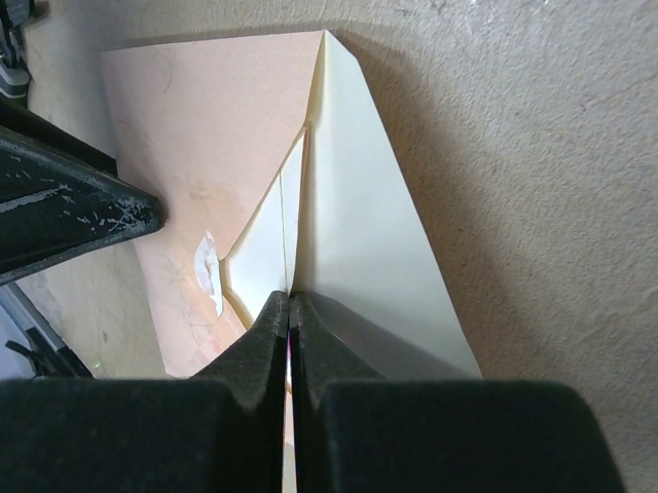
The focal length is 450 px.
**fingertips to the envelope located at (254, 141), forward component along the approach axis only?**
3.2 cm

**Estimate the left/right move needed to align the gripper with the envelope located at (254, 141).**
1.0 cm left

